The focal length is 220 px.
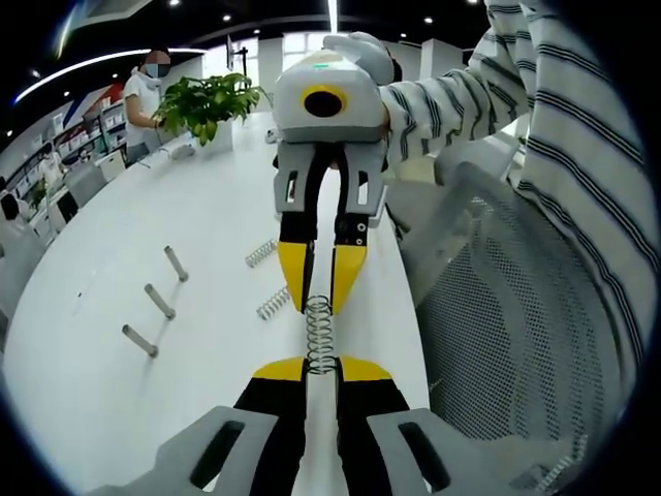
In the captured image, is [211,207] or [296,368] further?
[211,207]

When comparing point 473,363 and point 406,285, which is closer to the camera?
point 473,363

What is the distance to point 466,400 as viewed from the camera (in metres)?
0.157

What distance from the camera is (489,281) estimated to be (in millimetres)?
191

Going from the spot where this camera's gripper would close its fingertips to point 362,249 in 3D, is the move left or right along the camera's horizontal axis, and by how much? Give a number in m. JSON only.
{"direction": "right", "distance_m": 0.020}

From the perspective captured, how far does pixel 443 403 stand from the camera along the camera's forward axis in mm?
179

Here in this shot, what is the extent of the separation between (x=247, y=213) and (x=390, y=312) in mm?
300

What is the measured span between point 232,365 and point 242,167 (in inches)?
20.85

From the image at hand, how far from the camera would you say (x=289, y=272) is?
144 mm

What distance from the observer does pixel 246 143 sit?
74.9 cm

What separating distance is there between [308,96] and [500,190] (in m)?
0.229

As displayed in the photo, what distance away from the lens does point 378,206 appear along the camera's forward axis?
144mm

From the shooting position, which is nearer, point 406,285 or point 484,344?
point 484,344

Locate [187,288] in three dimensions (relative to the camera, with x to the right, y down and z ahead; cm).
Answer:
(-19.0, 4.3, 25.5)

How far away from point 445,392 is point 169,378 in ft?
1.010

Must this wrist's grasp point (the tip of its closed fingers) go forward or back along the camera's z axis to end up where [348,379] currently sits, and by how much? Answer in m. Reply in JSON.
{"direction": "back", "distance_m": 0.036}

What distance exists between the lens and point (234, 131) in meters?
0.960

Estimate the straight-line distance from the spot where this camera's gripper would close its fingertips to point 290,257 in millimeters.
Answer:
70

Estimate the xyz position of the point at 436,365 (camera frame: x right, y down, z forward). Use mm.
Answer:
(133, 130, 217)

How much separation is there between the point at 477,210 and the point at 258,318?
0.295m

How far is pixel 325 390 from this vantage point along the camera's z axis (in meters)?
0.181

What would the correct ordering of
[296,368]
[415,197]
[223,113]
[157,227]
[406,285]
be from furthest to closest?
[415,197] > [223,113] > [157,227] > [406,285] > [296,368]

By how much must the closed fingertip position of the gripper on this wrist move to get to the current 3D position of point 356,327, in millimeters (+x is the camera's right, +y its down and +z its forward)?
(30, 18, 117)

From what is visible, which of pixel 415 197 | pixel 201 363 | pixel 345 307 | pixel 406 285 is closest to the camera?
pixel 201 363

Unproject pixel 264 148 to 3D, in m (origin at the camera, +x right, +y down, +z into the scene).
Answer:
(-0.215, -0.384, 0.680)

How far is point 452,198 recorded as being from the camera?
0.827 feet

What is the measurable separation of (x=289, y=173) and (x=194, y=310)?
205 mm
